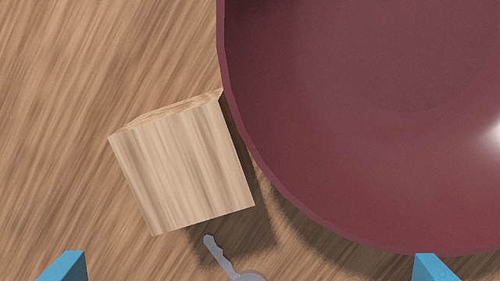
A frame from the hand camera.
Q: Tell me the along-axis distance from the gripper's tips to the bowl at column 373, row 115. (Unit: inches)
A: approx. 3.7 inches
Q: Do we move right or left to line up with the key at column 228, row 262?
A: left
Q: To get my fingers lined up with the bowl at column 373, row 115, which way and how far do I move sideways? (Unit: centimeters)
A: 6.5 centimeters to the right
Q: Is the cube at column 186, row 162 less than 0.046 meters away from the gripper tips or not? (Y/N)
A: N
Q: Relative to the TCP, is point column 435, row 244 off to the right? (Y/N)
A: Y
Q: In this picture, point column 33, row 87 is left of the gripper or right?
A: left
